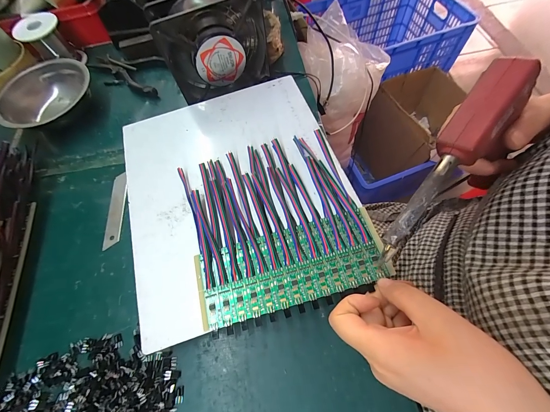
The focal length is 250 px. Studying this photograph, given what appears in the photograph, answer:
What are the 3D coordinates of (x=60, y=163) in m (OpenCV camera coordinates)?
(-0.287, -0.057, 0.334)

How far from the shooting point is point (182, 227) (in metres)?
0.245

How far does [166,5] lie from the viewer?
26.7cm

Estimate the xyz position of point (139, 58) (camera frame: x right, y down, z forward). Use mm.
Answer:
(-210, -229, 389)

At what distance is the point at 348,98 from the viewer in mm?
604

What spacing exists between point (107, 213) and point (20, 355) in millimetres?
152

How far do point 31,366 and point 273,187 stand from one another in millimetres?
282

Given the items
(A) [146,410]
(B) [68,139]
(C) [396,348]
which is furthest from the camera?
(B) [68,139]

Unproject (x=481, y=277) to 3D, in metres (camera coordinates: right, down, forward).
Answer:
(0.149, 0.051, 0.180)

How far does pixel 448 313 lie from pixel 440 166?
0.105 metres

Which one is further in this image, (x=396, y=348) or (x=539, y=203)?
(x=539, y=203)

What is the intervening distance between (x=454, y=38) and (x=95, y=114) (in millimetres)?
1256

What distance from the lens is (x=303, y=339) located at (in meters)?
0.227

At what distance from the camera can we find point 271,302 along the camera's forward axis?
210mm

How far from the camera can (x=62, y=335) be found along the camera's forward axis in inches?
9.61

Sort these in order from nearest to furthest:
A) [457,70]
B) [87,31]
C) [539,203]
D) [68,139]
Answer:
[539,203] → [68,139] → [87,31] → [457,70]

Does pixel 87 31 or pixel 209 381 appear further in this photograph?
pixel 87 31

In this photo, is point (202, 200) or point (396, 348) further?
point (202, 200)

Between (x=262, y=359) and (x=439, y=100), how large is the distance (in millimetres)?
1368

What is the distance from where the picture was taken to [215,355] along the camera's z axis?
0.229 metres

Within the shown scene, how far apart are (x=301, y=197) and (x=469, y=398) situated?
17.6 cm

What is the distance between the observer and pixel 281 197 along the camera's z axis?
24.7cm

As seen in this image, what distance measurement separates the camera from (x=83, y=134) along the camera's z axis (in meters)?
0.352
